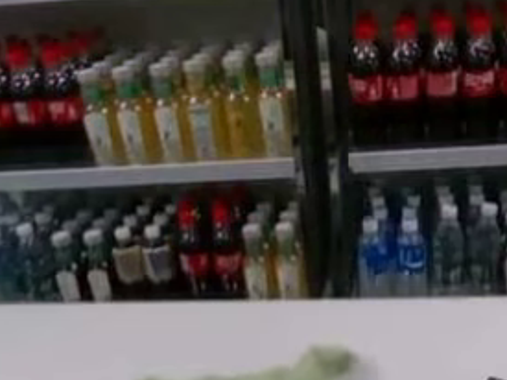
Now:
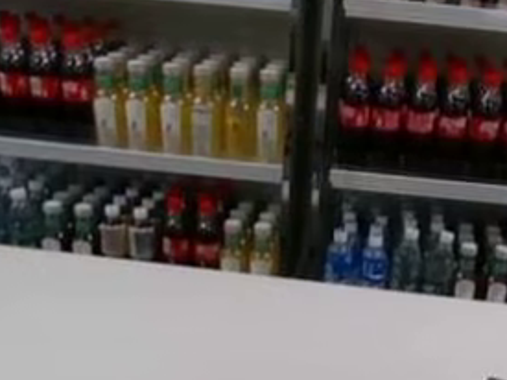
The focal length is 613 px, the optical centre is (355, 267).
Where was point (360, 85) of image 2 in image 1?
[368, 54]
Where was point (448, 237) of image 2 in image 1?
[491, 208]
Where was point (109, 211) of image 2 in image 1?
[120, 234]
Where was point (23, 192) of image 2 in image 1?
[29, 228]
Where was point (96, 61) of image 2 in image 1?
[80, 75]
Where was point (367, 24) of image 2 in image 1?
out of view
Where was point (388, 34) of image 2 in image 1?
out of view
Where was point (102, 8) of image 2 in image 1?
[83, 17]
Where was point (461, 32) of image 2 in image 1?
out of view
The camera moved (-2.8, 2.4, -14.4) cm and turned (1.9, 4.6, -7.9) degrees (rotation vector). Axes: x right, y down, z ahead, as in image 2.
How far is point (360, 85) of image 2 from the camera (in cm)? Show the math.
Same point in image 1: (368, 54)
Lens distortion: small
Without the rotation = (368, 54) rotated by (-1.9, -4.6, 7.9) degrees = (346, 77)
Parallax in x = 346 - 360 = -14 px
Pixels from centre = 346 - 355 = -9 px
Depth = (focal length * move right - pixels from centre * move ahead) / parallax = (613 * (-2.8) - (-9) * (-14.4)) / (-14) = (-1716.4 - 129.6) / (-14) = -1846 / (-14) = 131.9 cm
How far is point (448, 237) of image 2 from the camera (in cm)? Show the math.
Same point in image 1: (491, 208)
Lens distortion: small
Without the rotation = (491, 208) rotated by (-1.9, -4.6, 7.9) degrees = (445, 245)
Parallax in y = 245 - 237 = 8 px, too small to triangulate
Depth ≈ 142.2 cm
